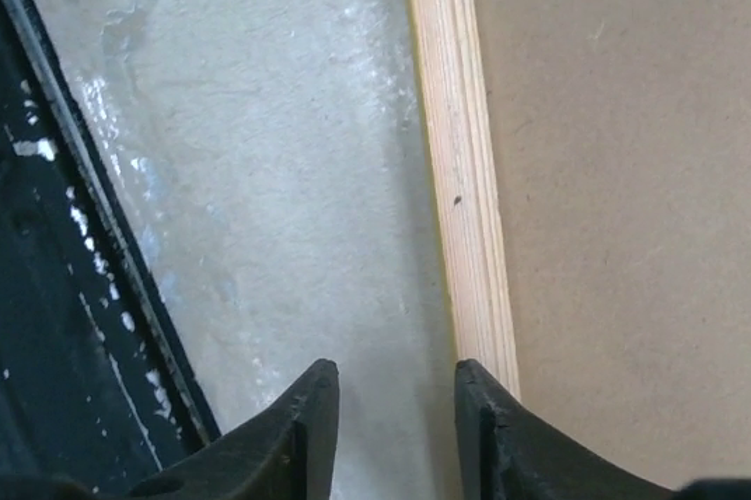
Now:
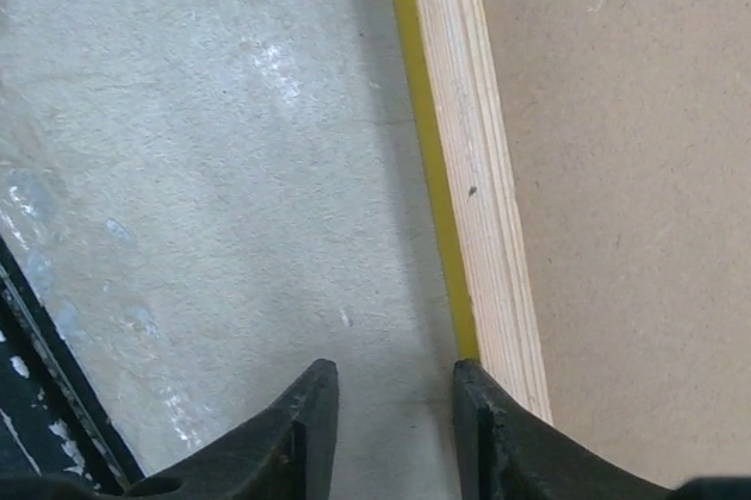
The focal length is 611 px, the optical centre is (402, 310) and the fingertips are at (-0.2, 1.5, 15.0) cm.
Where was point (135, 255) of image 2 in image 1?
[227, 236]
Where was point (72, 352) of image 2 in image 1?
[169, 314]
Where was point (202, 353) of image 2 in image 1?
[275, 325]
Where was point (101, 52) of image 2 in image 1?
[215, 63]
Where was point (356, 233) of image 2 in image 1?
[417, 229]
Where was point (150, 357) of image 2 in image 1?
[231, 324]
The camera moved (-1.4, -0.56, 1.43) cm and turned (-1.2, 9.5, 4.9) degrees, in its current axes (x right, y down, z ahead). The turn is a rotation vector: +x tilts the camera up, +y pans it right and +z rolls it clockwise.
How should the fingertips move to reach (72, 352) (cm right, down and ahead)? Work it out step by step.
Match in image 1: (169, 314)
Lens distortion: small, but the parallax is too slight for a reliable depth
Estimated depth ~ 14.5 cm
Right of the camera = (x - centre x) * depth / focal length = (72 - 402) * 14.5 / 611 = -7.8 cm
Down from the camera = (y - centre y) * depth / focal length = (352 - 310) * 14.5 / 611 = 1.0 cm
Offset = (right, down, depth) - fingertips = (-7.8, 1.0, 14.5) - (-0.2, 1.5, 15.0) = (-7.6, -0.5, -0.5) cm
Would closing now pinch that exact spot? no
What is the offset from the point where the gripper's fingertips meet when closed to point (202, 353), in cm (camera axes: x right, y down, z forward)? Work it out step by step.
Match in image 1: (275, 325)
Lens distortion: small
Without the rotation = (275, 325) rotated by (1.2, -9.5, -4.9) degrees = (166, 328)
Parallax in x = 166 - 202 = -36 px
Pixels from centre = 166 - 402 = -236 px
Depth = (focal length * move right - pixels from centre * move ahead) / parallax = (611 * (-1.4) - (-236) * 1.43) / (-36) = (-855.4 - (-337.48)) / (-36) = -517.92 / (-36) = 14.4 cm
Right of the camera = (x - centre x) * depth / focal length = (202 - 402) * 14.4 / 611 = -4.7 cm
Down from the camera = (y - centre y) * depth / focal length = (353 - 310) * 14.4 / 611 = 1.0 cm
Offset = (right, down, depth) - fingertips = (-4.7, 1.0, 14.4) - (-0.2, 1.5, 15.0) = (-4.5, -0.5, -0.6) cm
Would closing now pinch that exact spot? maybe
